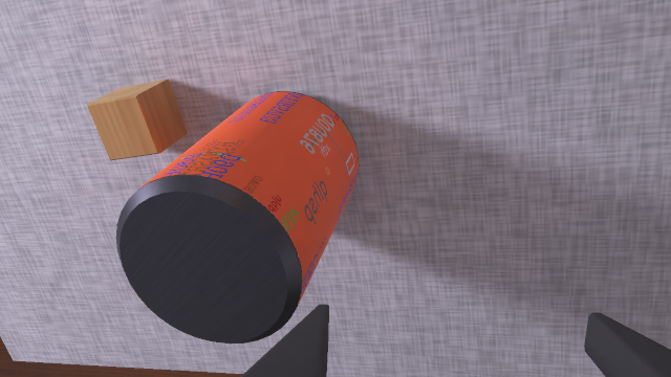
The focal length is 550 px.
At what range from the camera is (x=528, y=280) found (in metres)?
0.294

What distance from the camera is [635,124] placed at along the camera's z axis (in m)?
0.246

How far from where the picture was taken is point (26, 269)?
386 millimetres

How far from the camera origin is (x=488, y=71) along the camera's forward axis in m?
0.251

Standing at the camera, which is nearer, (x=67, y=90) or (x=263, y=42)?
(x=263, y=42)

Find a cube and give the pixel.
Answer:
(137, 119)

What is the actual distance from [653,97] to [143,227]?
0.220 metres

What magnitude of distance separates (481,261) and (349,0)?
15.2 centimetres

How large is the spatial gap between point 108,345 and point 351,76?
0.911 ft

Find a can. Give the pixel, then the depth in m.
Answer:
(240, 219), 0.185 m

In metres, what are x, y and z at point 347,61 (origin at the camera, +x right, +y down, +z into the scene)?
(0.006, -0.062, 0.265)

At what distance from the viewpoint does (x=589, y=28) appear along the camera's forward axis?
234mm

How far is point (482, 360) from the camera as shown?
0.326 metres

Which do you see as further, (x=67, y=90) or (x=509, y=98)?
(x=67, y=90)

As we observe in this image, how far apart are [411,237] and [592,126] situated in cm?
10.6

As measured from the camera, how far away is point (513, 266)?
293 millimetres

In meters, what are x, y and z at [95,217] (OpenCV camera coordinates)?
(-0.153, 0.018, 0.349)

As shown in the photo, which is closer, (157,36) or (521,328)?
(157,36)

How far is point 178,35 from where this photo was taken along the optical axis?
280 millimetres
